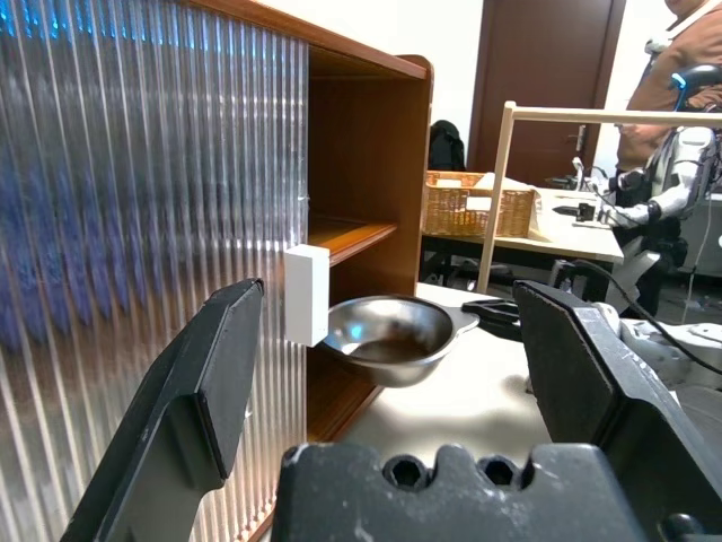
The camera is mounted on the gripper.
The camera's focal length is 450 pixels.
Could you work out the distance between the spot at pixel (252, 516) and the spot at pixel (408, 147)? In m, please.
Roughly 0.35 m.
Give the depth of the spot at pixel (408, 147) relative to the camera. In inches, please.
It's roughly 18 in from the lens.
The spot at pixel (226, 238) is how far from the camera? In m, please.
The spot at pixel (226, 238) sits about 0.21 m away.
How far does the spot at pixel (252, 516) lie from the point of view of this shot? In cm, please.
I'd say 27 cm.
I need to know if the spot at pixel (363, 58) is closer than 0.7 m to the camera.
Yes.
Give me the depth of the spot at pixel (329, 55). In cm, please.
Around 30 cm.
